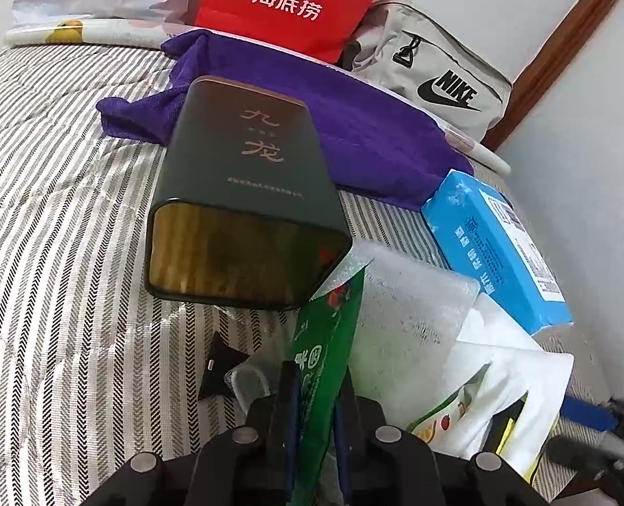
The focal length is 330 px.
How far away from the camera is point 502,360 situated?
0.135m

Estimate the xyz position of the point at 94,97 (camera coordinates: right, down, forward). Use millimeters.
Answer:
(-187, -142, 215)

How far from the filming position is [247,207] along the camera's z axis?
11.2 cm

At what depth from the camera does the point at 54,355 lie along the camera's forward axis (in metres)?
0.101

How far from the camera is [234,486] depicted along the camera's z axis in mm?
57

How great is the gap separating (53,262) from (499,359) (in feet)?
0.739

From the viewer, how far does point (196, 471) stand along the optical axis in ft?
0.193

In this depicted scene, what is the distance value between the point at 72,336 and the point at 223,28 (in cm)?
44.5

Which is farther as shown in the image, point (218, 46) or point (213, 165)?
point (218, 46)

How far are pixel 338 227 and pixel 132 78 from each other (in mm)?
279

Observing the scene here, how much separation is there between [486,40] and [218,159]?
0.752m

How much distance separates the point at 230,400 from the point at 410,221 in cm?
22.6

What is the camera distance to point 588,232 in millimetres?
517

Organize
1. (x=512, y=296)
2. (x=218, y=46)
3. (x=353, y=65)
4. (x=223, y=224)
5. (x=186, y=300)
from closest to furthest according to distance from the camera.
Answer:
(x=223, y=224) < (x=186, y=300) < (x=512, y=296) < (x=218, y=46) < (x=353, y=65)

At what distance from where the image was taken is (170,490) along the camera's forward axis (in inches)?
2.27

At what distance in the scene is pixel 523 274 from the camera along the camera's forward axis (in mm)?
205

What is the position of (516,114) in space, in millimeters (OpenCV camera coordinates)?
(519, -373, 671)

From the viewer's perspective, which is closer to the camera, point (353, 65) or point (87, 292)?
point (87, 292)

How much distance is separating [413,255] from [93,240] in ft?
0.738

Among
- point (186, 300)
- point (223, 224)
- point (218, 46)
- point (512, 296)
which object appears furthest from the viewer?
point (218, 46)

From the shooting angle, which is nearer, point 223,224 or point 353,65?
point 223,224

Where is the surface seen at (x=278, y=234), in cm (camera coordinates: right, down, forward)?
(-1.2, -0.7, 12.3)

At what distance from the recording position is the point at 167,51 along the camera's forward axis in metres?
0.295
